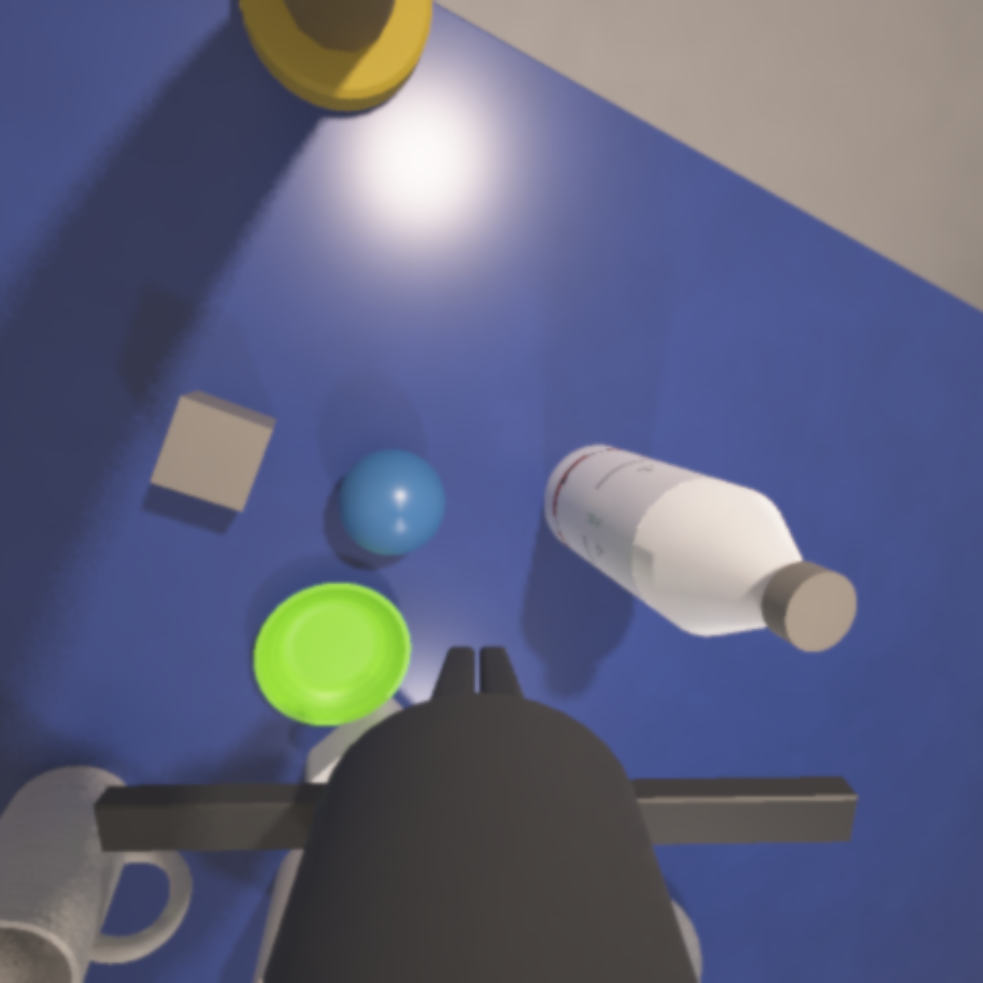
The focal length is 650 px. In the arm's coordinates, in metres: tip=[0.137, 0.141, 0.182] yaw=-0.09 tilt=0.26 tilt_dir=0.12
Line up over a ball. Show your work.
Ball: at (392, 502)
Spot straight below the gripper: (393, 514)
Gap right in the image ≈ -0.001 m
Gap up in the image ≈ 0.006 m
Image right, in the arm's axes = (cos(yaw), sin(yaw)) = (cos(-0.09), sin(-0.09)) = (0.996, -0.090)
Image up, in the arm's axes = (-sin(yaw), cos(yaw)) = (0.090, 0.996)
Move = gap right · image right + gap up · image up = -0.001 · (0.996, -0.090) + 0.006 · (0.090, 0.996) = (0.000, 0.006) m
New position = tip + move = (0.137, 0.141) + (0.000, 0.006) = (0.137, 0.147) m
Distance to move = √(0.000² + 0.006²) = 0.006 m
Lined up before moving (within 0.02 m)? 0.006 < 0.02, so yes
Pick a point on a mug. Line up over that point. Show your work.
Mug: at (41, 893)
Spot straight below the gripper: (393, 514)
Gap right in the image ≈ -0.162 m
Gap up in the image ≈ -0.149 m
Image right, in the arm's axes = (cos(yaw), sin(yaw)) = (cos(-0.09), sin(-0.09)) = (0.996, -0.090)
Image up, in the arm's axes = (-sin(yaw), cos(yaw)) = (0.090, 0.996)
Move = gap right · image right + gap up · image up = -0.162 · (0.996, -0.090) + (-0.149) · (0.090, 0.996) = (-0.175, -0.134) m
New position = tip + move = (0.137, 0.141) + (-0.175, -0.134) = (-0.038, 0.007) m
Distance to move = √((-0.175)² + (-0.134)²) = 0.220 m
Lined up before moving (within 0.02 m)? 0.220 ≥ 0.02, so no
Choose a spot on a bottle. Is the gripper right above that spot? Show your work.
Bottle: at (695, 547)
Spot straight below the gripper: (393, 514)
Gap right in the image ≈ 0.111 m
Gap up in the image ≈ 0.000 m
Image right, in the arm's axes = (cos(yaw), sin(yaw)) = (cos(-0.09), sin(-0.09)) = (0.996, -0.090)
Image up, in the arm's axes = (-sin(yaw), cos(yaw)) = (0.090, 0.996)
Move = gap right · image right + gap up · image up = 0.111 · (0.996, -0.090) + 0.000 · (0.090, 0.996) = (0.111, -0.010) m
New position = tip + move = (0.137, 0.141) + (0.111, -0.010) = (0.248, 0.131) m
Distance to move = √(0.111² + (-0.010)²) = 0.111 m
Lined up (within 0.02 m)? 0.111 ≥ 0.02, so no
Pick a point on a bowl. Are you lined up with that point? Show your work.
Bowl: at (332, 654)
Spot straight below the gripper: (393, 514)
Gap right in the image ≈ -0.033 m
Gap up in the image ≈ -0.094 m
Image right, in the arm's axes = (cos(yaw), sin(yaw)) = (cos(-0.09), sin(-0.09)) = (0.996, -0.090)
Image up, in the arm's axes = (-sin(yaw), cos(yaw)) = (0.090, 0.996)
Move = gap right · image right + gap up · image up = -0.033 · (0.996, -0.090) + (-0.094) · (0.090, 0.996) = (-0.041, -0.091) m
New position = tip + move = (0.137, 0.141) + (-0.041, -0.091) = (0.096, 0.050) m
Distance to move = √((-0.041)² + (-0.091)²) = 0.100 m
Lined up (within 0.02 m)? 0.100 ≥ 0.02, so no
